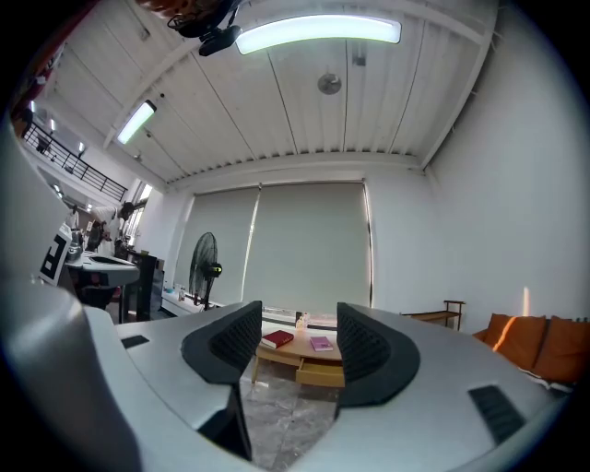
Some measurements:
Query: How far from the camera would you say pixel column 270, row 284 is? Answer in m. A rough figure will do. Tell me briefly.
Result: I'd estimate 1.8m.
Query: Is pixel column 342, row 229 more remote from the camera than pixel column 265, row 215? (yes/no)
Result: no
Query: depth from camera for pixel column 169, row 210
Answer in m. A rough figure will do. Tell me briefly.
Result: 2.5m.
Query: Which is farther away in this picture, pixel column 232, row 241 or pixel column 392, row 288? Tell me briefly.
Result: Pixel column 232, row 241.
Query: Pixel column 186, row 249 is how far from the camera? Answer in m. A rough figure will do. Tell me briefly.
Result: It's about 2.4m away.
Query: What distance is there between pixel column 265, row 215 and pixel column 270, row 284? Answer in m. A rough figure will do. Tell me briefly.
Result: Close to 1.1m.
